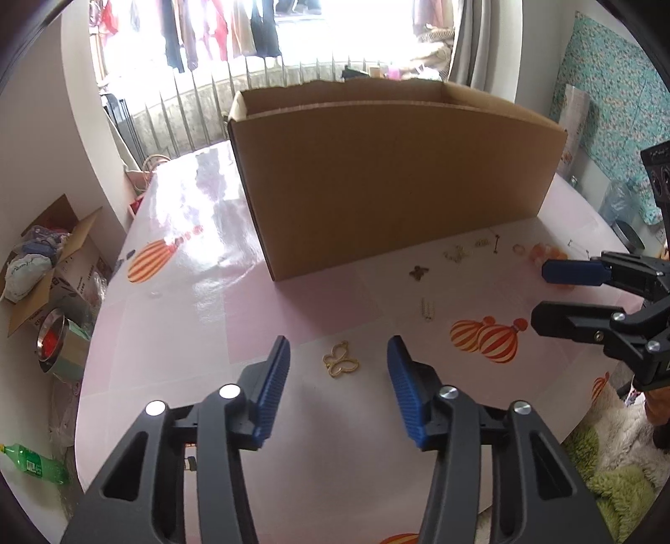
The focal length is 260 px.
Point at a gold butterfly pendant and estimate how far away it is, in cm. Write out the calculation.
Location: (340, 360)
Endpoints: (325, 367), (349, 355)
Span in the image = sqrt((349 - 325)**2 + (367 - 355)**2) = 27 px
Real span ~ 1.4 cm
Depth = focal length * real span / span in the image = 260 * 1.4 / 27 = 13.5 cm
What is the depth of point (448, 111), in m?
0.105
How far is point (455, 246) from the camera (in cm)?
18.3
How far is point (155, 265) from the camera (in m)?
0.188
